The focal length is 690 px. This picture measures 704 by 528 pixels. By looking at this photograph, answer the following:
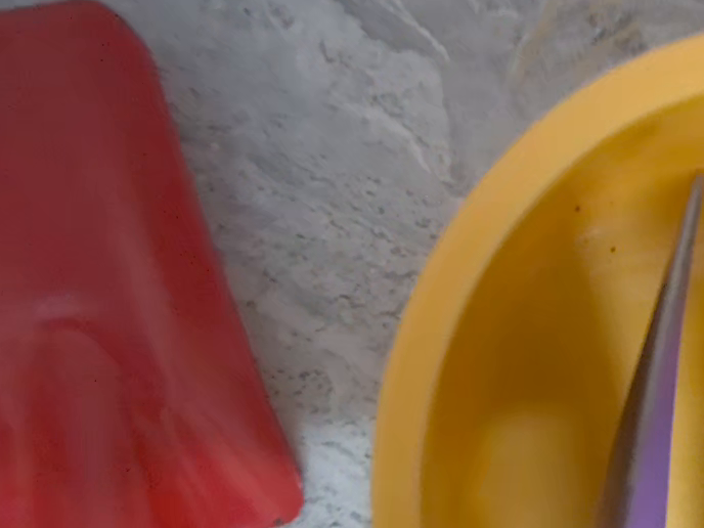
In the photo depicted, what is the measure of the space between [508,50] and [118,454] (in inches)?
3.90

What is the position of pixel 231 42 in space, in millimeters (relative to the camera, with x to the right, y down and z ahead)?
(-19, -36, 141)

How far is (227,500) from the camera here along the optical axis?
0.457ft

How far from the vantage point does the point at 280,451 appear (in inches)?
5.31

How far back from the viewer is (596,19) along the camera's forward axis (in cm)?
13.1

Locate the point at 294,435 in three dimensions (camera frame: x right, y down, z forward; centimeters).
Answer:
(-1.0, 3.2, 14.3)

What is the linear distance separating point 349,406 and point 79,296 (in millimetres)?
48

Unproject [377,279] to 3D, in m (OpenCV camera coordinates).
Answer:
(0.006, 0.003, 0.139)

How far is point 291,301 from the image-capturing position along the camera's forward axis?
0.464 feet

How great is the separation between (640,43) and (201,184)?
8.7cm

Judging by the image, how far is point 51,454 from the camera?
141 millimetres

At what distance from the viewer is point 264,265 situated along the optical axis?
142 millimetres

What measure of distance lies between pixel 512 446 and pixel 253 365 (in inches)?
1.97

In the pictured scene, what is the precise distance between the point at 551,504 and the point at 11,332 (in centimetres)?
10.0

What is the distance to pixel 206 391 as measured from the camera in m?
0.135

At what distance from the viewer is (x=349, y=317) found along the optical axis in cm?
14.0

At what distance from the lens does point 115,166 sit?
0.429 feet

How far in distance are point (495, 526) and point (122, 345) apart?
75mm
